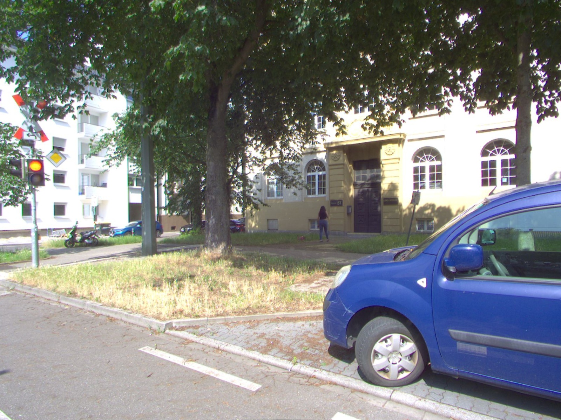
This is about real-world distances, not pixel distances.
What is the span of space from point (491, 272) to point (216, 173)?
26.3 ft

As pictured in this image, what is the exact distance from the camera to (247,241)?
16.0 m

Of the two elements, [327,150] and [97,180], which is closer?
[327,150]

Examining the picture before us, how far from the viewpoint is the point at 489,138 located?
16.8m

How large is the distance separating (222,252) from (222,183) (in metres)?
1.90

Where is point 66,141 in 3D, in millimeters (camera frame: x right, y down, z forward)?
(-19427, -6015, 31317)

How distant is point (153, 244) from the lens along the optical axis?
11898 mm

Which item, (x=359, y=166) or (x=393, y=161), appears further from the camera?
(x=359, y=166)

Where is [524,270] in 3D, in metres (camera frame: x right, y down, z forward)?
(2.59, 0.62, 3.65)

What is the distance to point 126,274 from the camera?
25.2ft

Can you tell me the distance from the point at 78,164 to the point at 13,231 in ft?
25.2

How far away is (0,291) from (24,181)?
7964 millimetres

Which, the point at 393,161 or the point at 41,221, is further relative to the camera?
the point at 41,221

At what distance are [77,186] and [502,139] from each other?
3323 centimetres

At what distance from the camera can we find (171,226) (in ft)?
125

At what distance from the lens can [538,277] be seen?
355 cm

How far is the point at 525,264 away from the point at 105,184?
36462 millimetres

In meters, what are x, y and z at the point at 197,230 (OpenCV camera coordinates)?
(-6.43, 1.51, 26.71)

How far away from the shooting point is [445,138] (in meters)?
17.8

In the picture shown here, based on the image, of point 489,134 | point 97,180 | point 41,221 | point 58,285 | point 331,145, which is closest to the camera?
point 58,285

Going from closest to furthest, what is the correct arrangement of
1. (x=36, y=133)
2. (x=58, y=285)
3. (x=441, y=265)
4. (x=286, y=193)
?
(x=441, y=265) < (x=58, y=285) < (x=36, y=133) < (x=286, y=193)

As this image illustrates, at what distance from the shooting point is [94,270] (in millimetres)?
8136

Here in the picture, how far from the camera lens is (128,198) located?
33.3m
